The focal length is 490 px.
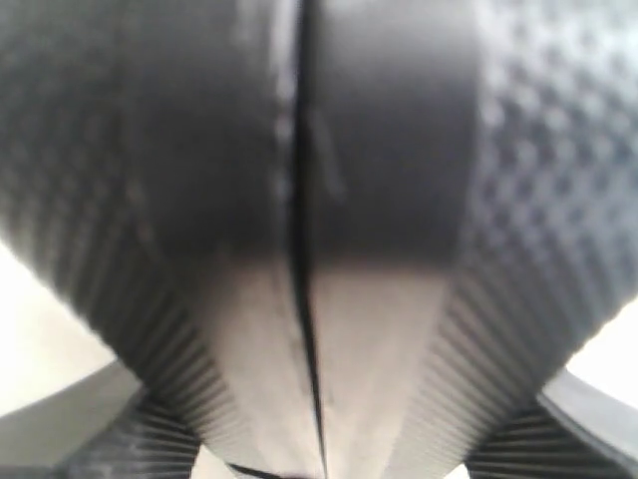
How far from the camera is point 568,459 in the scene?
0.070m

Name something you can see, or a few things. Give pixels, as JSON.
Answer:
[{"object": "black case", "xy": [389, 180]}]
